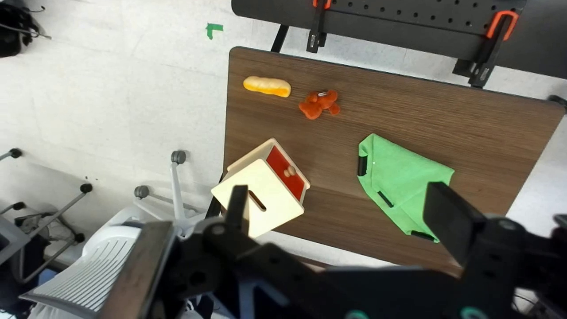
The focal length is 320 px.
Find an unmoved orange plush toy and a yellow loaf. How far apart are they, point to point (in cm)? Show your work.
Unmoved orange plush toy: at (320, 101), depth ~ 62.8 cm
Yellow loaf: at (266, 85), depth ~ 67.0 cm
Gap in the image plane ~ 11.2 cm
Depth gap = 67.0 - 62.8 = 4.2 cm
Total distance = sqrt(gap in the image plane**2 + depth gap**2) = sqrt(11.2**2 + 4.2**2) = 12.0 cm
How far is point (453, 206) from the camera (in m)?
0.13
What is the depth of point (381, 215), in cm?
76.1
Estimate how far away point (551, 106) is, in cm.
57.0
